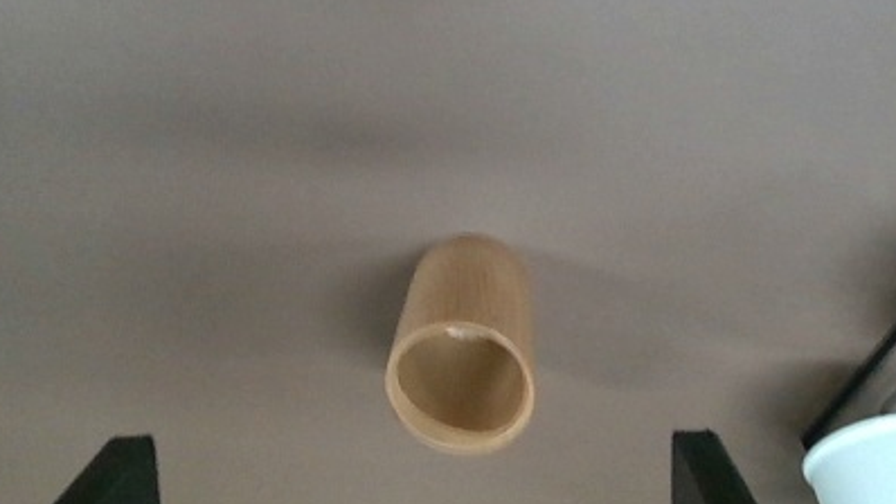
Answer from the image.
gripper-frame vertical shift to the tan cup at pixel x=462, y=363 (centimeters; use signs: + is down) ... +12.8
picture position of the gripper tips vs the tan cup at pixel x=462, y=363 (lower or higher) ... lower
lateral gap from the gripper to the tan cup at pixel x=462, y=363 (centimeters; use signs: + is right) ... +0.6
